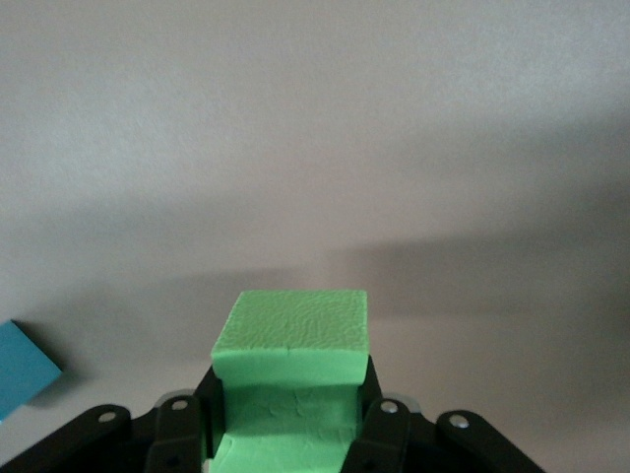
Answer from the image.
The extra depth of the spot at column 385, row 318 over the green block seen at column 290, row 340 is 0.160 metres.
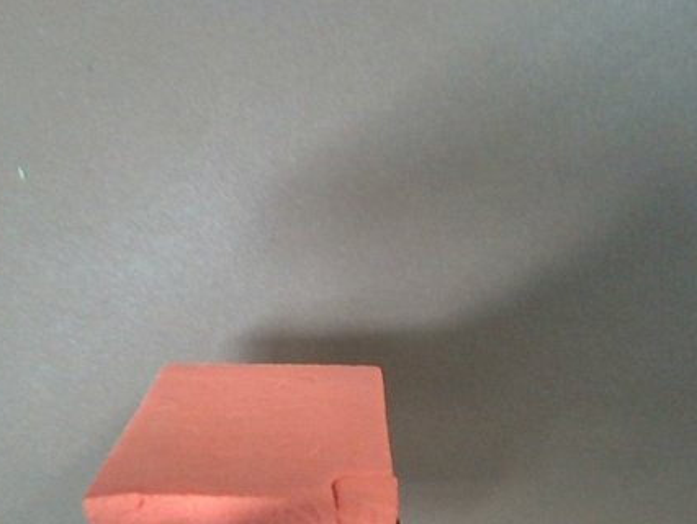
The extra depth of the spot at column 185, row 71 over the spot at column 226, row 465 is 0.082 metres.
